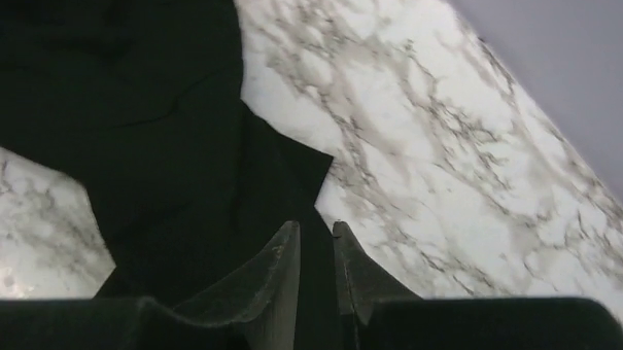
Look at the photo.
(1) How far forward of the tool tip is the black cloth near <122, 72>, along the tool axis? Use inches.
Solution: Roughly 7.3 in ahead of the tips.
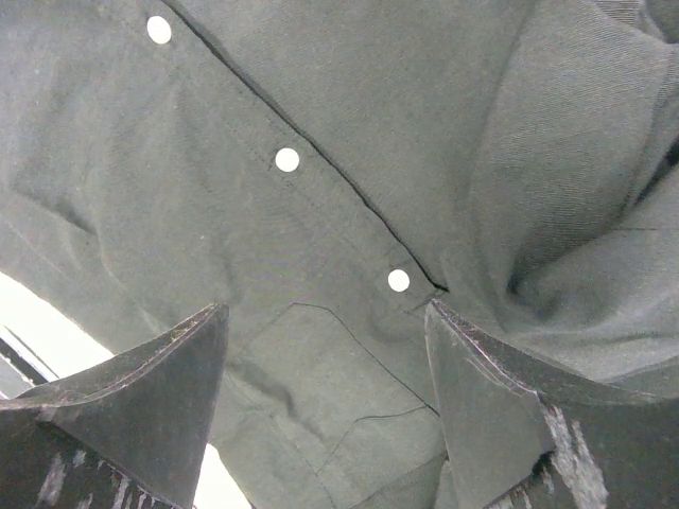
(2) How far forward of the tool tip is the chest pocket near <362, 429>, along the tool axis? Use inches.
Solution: Roughly 0.4 in ahead of the tips.
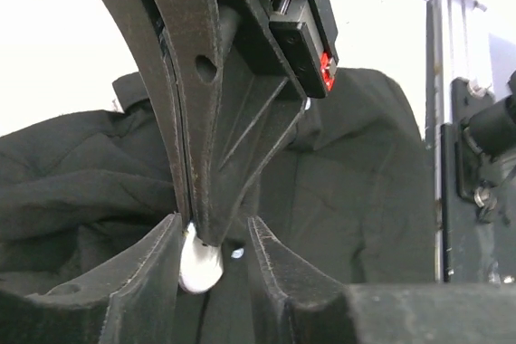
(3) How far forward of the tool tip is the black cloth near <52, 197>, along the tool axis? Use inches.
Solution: Roughly 1.2 in ahead of the tips.
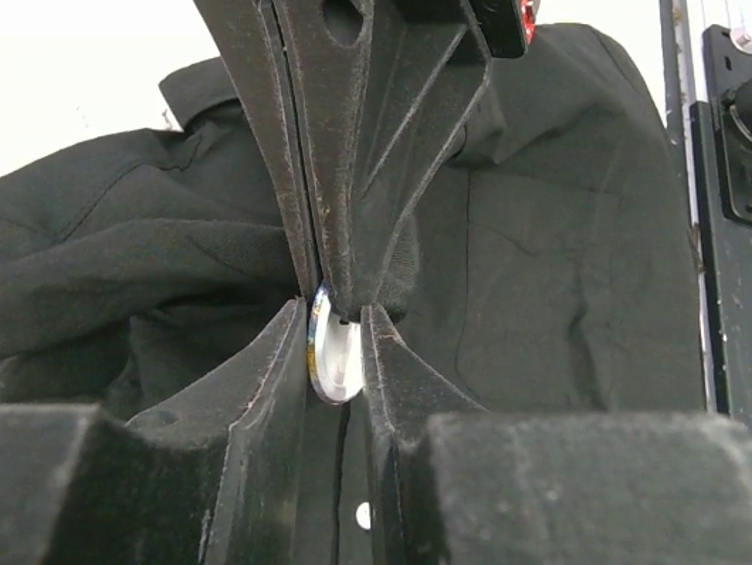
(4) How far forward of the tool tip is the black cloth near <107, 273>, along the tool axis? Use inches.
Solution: Roughly 0.9 in ahead of the tips.
